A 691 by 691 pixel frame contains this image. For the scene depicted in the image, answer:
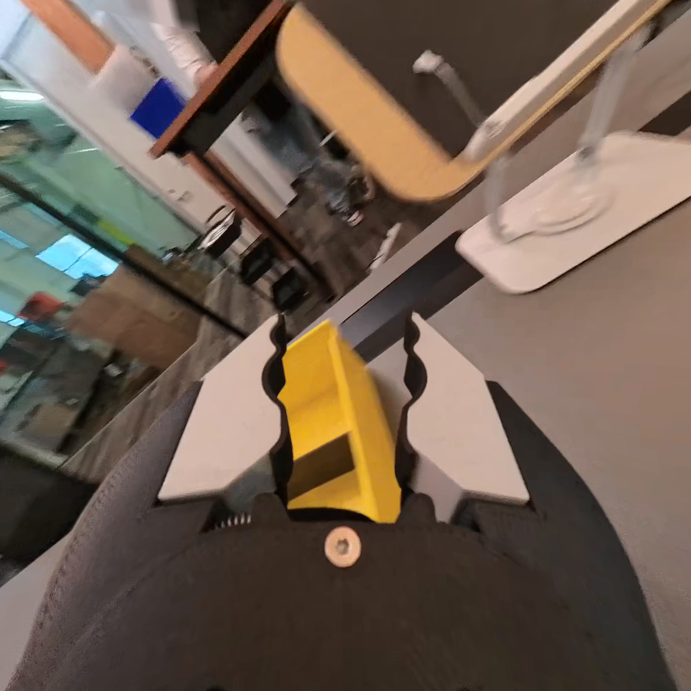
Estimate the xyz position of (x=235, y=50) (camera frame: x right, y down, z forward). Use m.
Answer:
(-0.395, -1.065, 1.046)

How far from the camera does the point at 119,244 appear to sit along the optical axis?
13.909 ft

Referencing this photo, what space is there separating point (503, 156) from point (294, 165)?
2.03 metres

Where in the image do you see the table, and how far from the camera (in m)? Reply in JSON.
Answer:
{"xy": [560, 411], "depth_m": 0.254}

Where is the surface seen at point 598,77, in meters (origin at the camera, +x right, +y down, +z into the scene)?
(1.296, -1.372, 1.484)

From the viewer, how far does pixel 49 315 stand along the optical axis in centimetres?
400.8

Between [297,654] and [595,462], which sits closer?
[297,654]

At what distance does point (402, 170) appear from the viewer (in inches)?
10.19

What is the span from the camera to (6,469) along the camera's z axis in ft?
3.02

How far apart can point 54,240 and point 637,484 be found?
19.807 feet

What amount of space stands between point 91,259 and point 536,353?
5712mm

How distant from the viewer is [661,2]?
0.22 meters

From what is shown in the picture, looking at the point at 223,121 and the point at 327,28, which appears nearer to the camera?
the point at 327,28

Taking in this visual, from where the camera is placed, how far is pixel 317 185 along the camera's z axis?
3.42m

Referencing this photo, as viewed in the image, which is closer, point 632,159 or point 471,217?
point 632,159

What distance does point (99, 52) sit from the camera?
166.4cm

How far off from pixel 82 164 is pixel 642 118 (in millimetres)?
5523

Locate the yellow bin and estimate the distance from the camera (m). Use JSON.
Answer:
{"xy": [325, 403], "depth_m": 0.432}

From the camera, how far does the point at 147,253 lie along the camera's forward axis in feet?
11.09
